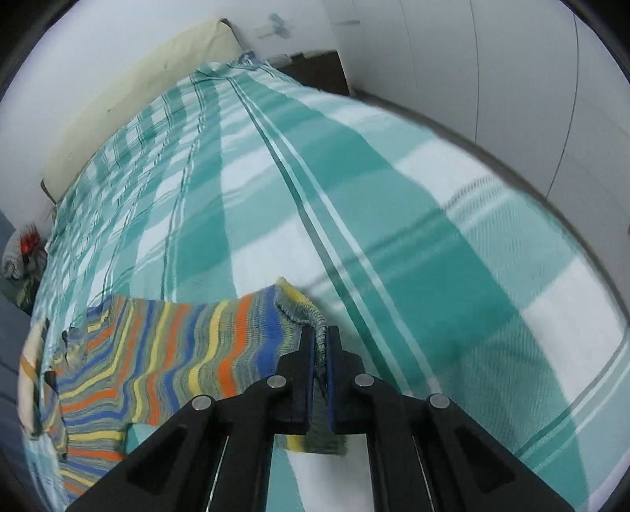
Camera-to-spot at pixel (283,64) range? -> 91.7 centimetres
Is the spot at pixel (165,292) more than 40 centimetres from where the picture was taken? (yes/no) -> no
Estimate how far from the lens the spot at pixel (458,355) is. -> 11.4 centimetres
